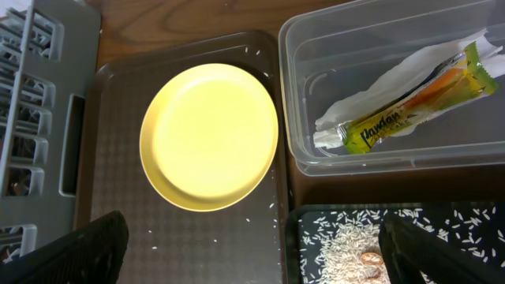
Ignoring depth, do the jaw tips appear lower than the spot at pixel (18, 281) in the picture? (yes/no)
no

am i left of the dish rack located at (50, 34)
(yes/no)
no

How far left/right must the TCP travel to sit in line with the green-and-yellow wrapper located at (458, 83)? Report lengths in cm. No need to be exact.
right by 18 cm

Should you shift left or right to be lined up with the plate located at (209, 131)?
left

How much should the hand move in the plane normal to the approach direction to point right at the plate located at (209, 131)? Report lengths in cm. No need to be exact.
left by 5 cm, down by 6 cm

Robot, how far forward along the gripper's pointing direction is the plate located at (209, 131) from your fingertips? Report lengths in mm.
236 mm

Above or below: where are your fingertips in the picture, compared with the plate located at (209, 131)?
below

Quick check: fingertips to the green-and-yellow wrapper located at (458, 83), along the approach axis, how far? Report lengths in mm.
154 mm

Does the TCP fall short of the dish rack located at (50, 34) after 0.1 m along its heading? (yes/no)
yes

